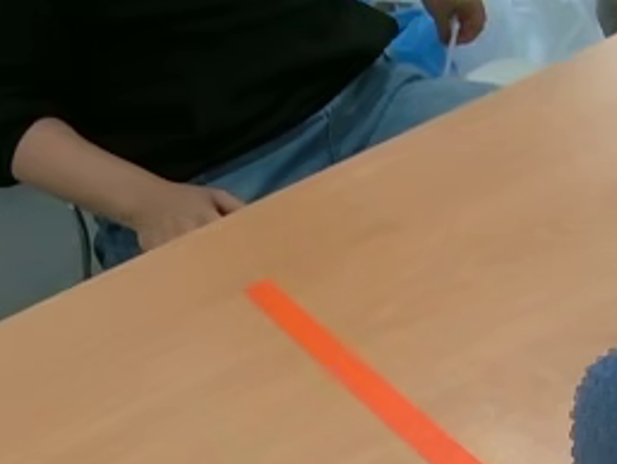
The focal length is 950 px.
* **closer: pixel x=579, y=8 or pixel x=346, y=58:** pixel x=346, y=58
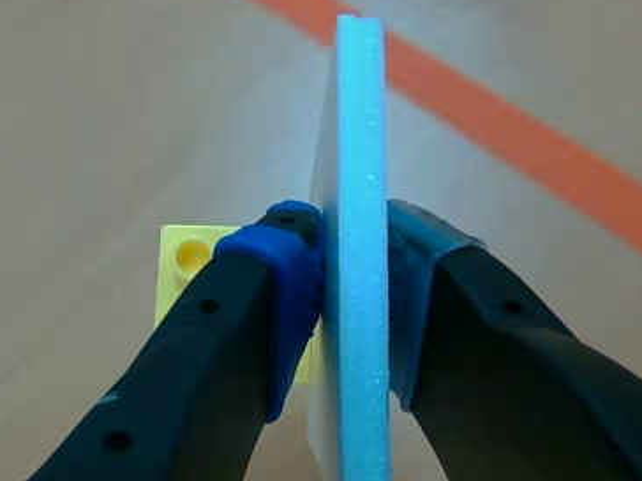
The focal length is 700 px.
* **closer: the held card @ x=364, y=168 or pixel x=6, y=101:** the held card @ x=364, y=168
